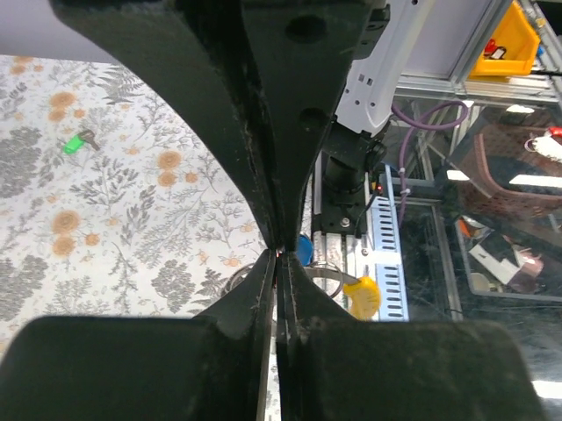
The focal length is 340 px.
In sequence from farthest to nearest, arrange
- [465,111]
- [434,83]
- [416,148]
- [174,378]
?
1. [434,83]
2. [465,111]
3. [416,148]
4. [174,378]

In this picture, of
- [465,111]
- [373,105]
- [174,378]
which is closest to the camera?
[174,378]

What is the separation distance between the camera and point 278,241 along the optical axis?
14.2 cm

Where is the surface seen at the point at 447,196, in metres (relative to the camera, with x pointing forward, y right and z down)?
(0.568, 0.275, -0.032)

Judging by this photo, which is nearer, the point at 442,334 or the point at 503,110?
the point at 442,334

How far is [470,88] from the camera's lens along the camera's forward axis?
72.3 centimetres

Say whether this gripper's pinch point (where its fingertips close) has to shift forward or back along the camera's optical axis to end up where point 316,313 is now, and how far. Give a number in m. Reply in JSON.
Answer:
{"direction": "back", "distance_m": 0.069}

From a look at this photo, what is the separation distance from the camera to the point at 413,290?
478 mm

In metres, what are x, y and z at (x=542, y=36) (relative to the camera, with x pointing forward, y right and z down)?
(0.849, 0.651, -0.449)

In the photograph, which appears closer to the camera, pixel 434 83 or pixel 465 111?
pixel 465 111

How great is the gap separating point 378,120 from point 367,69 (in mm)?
62

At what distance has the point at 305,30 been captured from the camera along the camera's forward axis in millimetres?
58

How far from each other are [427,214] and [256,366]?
1.797ft

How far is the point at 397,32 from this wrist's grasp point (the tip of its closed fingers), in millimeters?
292

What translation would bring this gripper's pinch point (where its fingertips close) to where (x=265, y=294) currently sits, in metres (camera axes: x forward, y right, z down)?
(-0.057, -0.001, 0.003)

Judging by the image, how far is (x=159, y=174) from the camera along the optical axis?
0.561 meters

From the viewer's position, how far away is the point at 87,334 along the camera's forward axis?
0.106ft

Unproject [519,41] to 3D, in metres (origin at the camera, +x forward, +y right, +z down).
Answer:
(0.732, 0.513, -0.377)

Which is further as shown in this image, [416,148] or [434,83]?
[434,83]

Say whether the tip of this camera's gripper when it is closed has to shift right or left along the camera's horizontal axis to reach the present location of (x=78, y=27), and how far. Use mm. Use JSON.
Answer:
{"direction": "left", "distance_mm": 30}

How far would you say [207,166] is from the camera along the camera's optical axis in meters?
0.574

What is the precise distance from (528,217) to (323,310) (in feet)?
2.012

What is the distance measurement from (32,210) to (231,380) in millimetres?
599

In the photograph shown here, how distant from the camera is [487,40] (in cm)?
64.8

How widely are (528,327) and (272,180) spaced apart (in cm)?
51.0

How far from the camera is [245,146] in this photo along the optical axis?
0.096 m

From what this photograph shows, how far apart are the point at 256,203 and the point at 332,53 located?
66mm
